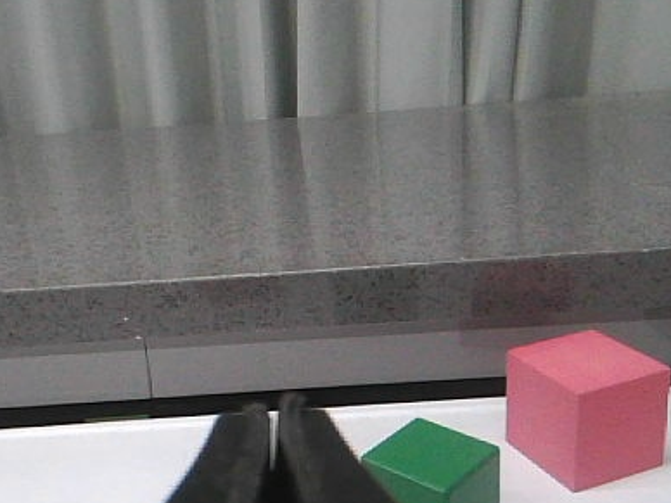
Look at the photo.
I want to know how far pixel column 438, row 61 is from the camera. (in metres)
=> about 1.126 metres
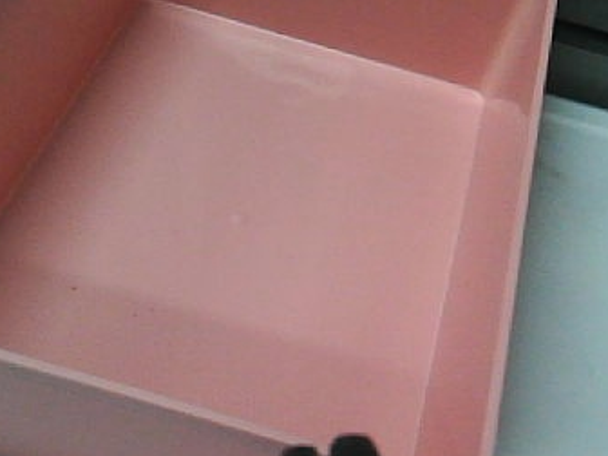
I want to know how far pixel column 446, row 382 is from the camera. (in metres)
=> about 0.364 metres
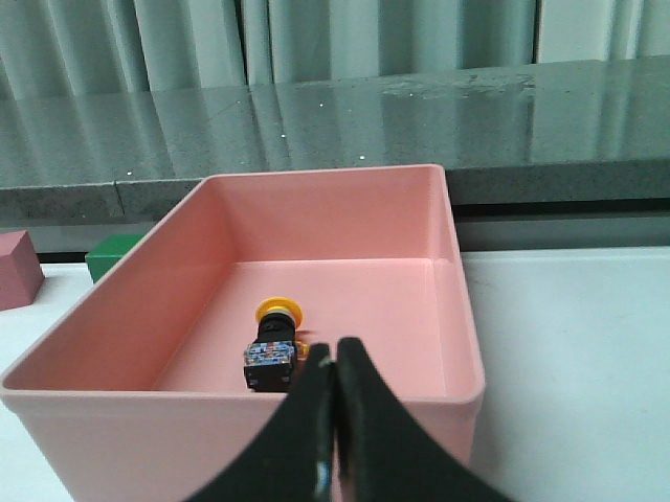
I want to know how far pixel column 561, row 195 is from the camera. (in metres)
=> about 0.506 metres
